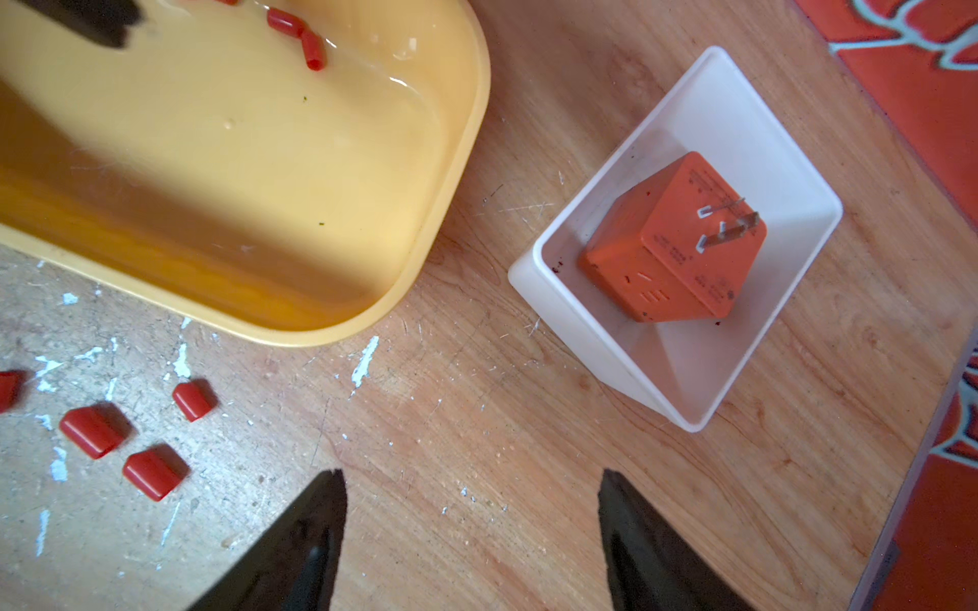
Aiming the tool tip at the orange block @ (674, 247) without moving forward requires 9.3 centimetres right and 3.5 centimetres up.
I need to move sideways to line up with the white square bin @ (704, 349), and the move is 11.7 centimetres right.
Depth-wise, along the approach, the white square bin lies in front of the fingers by 8.8 centimetres.
Moving straight along its axis, the tool tip reaches the level of the orange block @ (674, 247) after 9.7 centimetres.
